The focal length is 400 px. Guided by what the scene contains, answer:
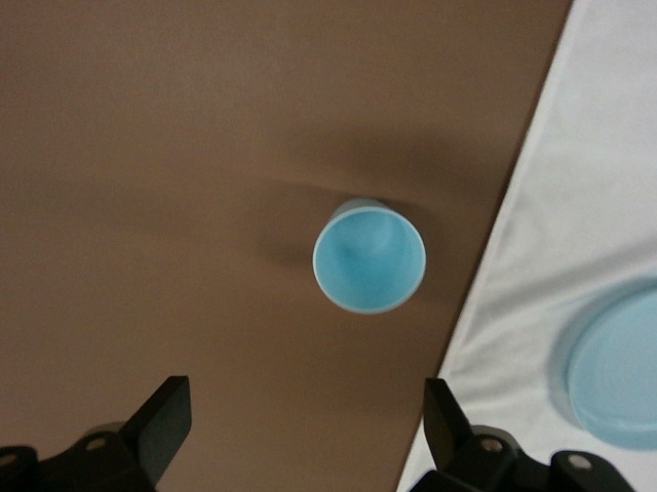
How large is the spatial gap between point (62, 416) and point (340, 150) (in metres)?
0.398

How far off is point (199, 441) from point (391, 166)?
0.349m

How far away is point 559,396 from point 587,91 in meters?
0.293

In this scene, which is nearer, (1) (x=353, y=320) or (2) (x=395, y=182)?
(2) (x=395, y=182)

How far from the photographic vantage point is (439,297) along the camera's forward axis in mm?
371

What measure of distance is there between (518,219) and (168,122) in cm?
30.6

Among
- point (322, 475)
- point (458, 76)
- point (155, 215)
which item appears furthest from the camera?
point (322, 475)

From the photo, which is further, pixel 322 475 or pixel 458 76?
pixel 322 475

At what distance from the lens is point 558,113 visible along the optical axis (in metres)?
0.318

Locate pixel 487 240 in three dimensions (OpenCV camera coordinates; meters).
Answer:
(0.138, -0.009, 0.353)

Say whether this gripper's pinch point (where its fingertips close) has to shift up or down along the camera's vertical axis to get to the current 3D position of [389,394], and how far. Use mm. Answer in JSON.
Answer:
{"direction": "down", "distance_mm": 85}

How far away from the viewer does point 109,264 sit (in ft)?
1.181

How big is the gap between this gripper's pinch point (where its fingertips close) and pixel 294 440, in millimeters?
298

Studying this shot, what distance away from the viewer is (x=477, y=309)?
1.226 ft

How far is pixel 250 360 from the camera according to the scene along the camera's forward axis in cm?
39.2

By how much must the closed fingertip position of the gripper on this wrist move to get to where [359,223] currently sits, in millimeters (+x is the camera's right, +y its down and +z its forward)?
(35, -85, 181)

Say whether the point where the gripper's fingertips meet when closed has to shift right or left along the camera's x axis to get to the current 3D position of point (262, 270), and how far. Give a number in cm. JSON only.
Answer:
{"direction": "left", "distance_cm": 5.3}

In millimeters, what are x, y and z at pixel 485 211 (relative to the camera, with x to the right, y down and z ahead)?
(133, -34, 345)

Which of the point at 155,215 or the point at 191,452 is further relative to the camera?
the point at 191,452

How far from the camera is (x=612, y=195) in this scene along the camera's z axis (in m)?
0.339

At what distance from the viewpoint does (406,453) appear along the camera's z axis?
16.96 inches

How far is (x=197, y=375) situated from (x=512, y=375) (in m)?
0.316

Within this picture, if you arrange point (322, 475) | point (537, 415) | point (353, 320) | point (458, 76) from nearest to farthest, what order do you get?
point (458, 76) → point (353, 320) → point (537, 415) → point (322, 475)

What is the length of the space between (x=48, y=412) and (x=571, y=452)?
48.9 centimetres

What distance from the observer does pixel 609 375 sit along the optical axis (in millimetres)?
392

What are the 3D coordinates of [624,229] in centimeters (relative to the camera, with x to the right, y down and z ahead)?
(25.9, -1.9, 34.8)

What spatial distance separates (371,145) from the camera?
0.327 meters
